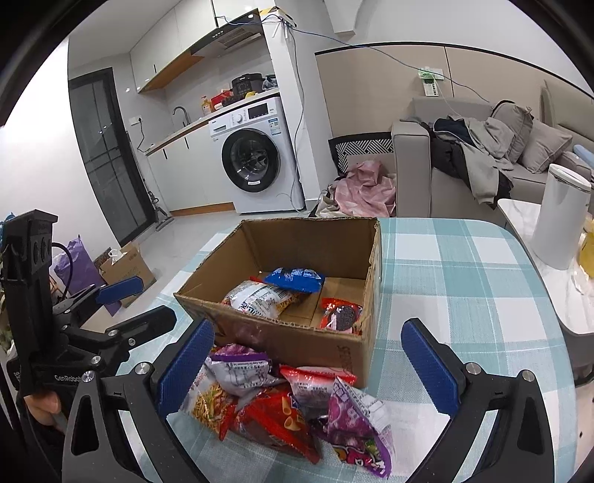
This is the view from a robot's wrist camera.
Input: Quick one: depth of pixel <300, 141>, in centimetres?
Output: I'd say 136.0 centimetres.
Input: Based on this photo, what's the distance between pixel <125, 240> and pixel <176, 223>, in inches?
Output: I'd say 28.7 inches.
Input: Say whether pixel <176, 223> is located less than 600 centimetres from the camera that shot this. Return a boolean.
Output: true
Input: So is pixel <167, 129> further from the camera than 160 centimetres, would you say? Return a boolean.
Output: true
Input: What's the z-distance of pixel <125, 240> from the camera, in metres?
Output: 2.114 metres, roughly.
